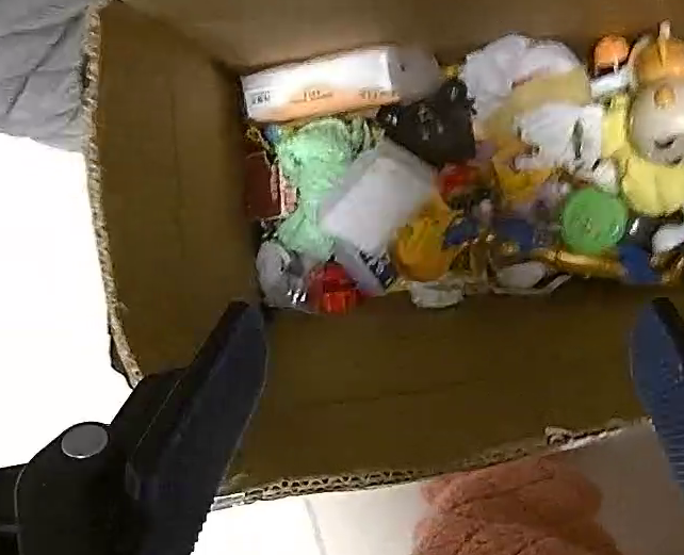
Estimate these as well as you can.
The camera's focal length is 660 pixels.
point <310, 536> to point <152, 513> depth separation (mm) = 625
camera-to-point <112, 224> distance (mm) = 198
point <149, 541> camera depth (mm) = 74
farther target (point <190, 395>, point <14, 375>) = point <14, 375>
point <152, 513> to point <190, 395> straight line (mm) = 22
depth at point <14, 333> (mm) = 658
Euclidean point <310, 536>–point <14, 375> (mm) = 368
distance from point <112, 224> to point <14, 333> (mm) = 550
